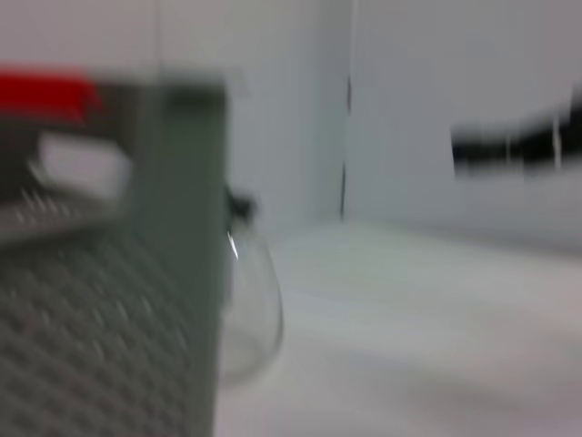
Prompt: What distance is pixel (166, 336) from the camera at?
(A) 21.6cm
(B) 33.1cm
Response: A

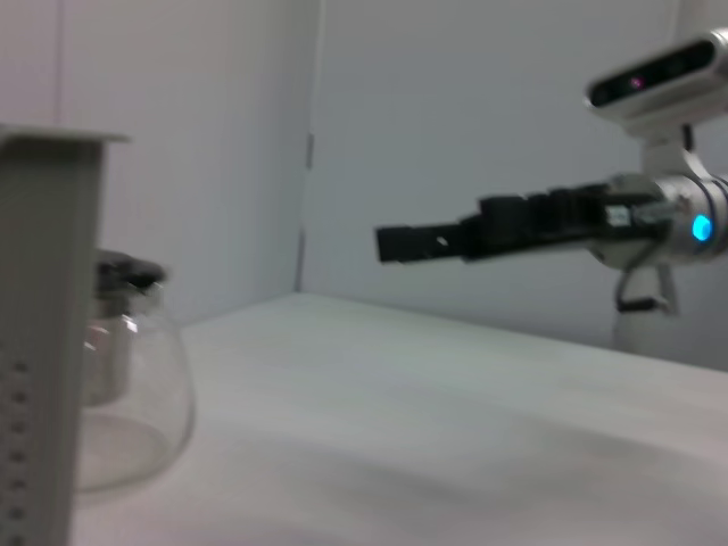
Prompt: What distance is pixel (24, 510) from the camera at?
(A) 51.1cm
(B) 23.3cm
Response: B

